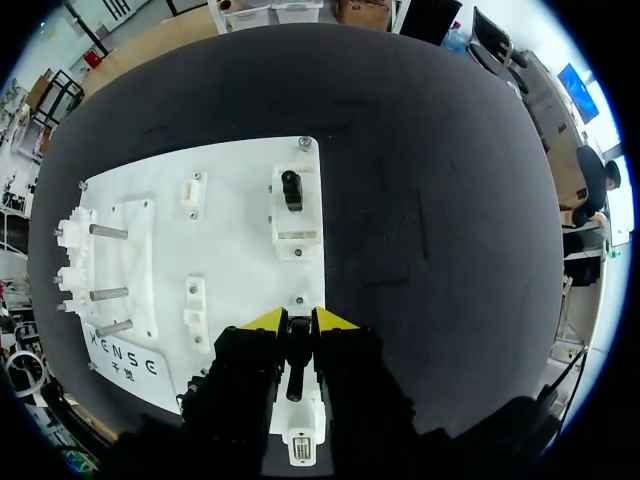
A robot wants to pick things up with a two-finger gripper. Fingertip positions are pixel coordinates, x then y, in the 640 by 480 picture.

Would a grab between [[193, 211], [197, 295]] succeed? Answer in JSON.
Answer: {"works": false, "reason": "finger_hits_object"}

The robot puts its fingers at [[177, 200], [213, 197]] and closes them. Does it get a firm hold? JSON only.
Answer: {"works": true}

